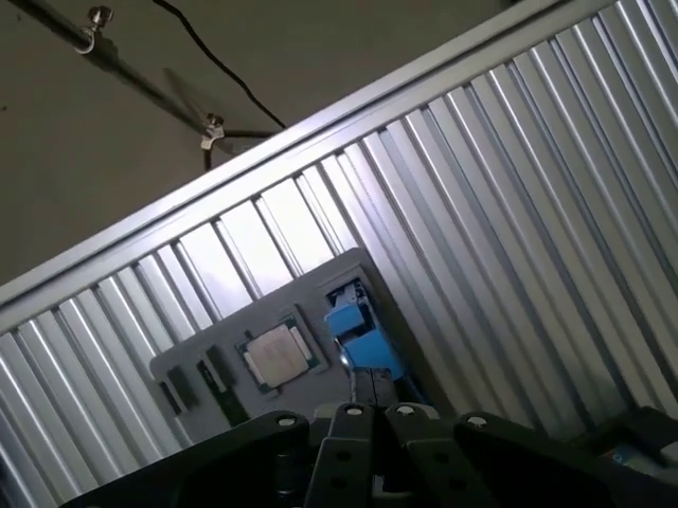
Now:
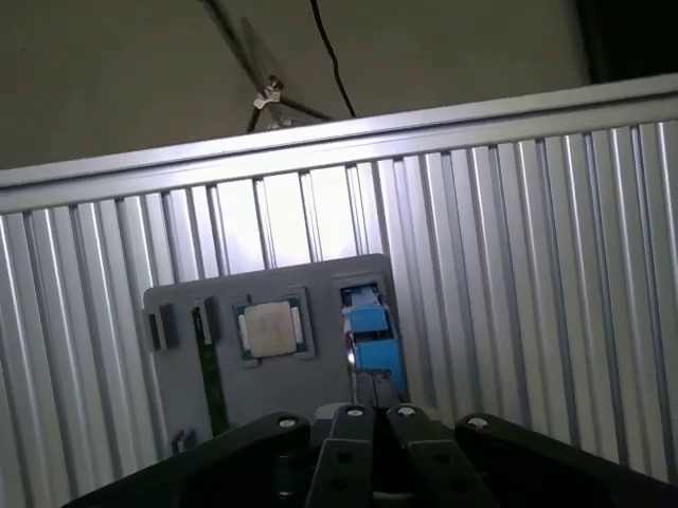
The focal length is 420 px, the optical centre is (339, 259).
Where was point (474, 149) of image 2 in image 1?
[407, 116]
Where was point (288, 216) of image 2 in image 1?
[257, 244]
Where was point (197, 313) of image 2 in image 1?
[203, 366]
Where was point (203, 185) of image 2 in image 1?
[168, 244]
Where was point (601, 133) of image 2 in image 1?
[523, 56]
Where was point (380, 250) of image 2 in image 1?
[354, 244]
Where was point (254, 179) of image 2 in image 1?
[212, 221]
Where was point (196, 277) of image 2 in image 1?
[192, 332]
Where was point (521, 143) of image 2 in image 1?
[450, 93]
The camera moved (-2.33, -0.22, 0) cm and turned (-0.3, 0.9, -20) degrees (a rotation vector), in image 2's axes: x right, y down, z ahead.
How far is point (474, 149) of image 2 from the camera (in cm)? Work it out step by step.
Same point in image 1: (407, 116)
Lens distortion: small
Without the rotation = (407, 116) rotated by (0.3, -0.9, 20) degrees = (446, 145)
Parallax in x = 446 - 474 = -28 px
Pixels from centre = 446 - 339 = 107 px
Depth = (focal length × move right - pixels from centre × move ahead) / parallax = (420 × (-2.33) - 107 × 0) / (-28) = (-978.6 - 0) / (-28) = -978.6 / (-28) = 35.0 cm
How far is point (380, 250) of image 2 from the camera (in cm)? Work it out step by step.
Same point in image 1: (354, 244)
Lens distortion: small
Without the rotation = (354, 244) rotated by (0.3, -0.9, 20) degrees = (352, 247)
Parallax in x = 352 - 380 = -28 px
Pixels from centre = 352 - 339 = 13 px
Depth = (focal length × move right - pixels from centre × move ahead) / parallax = (420 × (-2.33) - 13 × 0) / (-28) = (-978.6 - 0) / (-28) = -978.6 / (-28) = 35.0 cm
